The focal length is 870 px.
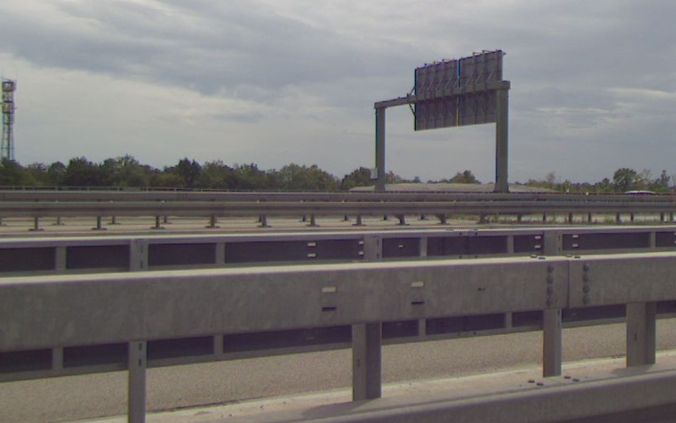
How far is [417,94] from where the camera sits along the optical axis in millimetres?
57154

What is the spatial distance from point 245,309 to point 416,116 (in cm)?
4948

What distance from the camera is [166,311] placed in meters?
9.23

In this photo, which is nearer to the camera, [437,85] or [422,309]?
[422,309]

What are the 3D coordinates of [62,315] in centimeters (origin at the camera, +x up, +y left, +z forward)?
(-98, 273, 900)

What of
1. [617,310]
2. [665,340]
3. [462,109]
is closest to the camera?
[617,310]

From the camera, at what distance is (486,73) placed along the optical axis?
50585 mm

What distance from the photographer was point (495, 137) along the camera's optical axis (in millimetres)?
48805

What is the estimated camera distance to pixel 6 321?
859 centimetres

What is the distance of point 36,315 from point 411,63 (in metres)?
51.0

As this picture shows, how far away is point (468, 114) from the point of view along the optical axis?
5229cm

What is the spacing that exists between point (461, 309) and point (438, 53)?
53.4 metres

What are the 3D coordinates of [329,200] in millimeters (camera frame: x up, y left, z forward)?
(305, 191, 22559)

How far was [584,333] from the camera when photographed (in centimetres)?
821

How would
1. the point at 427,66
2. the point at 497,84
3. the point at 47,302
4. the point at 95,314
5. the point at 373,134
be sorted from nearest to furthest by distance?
the point at 95,314, the point at 47,302, the point at 497,84, the point at 427,66, the point at 373,134

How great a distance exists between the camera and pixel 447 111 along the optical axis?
5419 centimetres

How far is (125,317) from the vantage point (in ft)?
29.2

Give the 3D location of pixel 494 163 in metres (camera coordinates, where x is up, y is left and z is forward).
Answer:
(2.69, -9.03, 48.84)

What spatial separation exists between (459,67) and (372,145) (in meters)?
10.9

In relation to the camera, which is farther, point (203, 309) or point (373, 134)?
point (373, 134)

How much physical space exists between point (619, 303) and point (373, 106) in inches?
2314

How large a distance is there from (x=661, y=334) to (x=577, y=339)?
88 cm

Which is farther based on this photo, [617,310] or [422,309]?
[617,310]
